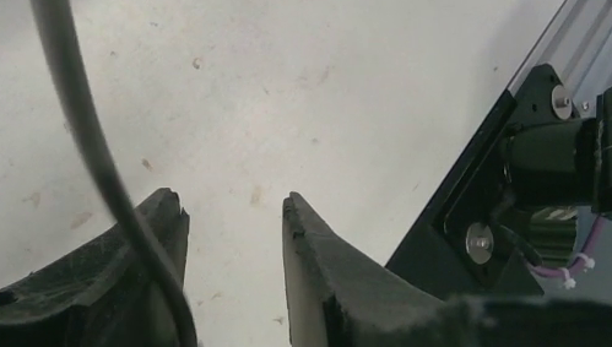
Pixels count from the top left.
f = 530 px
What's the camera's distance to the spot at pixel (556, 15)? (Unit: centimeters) 49.8
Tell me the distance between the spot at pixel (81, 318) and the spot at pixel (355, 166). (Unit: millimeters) 290
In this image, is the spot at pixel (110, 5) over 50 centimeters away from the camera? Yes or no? no
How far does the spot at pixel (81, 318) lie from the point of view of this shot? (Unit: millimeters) 63
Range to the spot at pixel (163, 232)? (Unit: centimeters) 11.4
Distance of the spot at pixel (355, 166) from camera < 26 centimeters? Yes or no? no
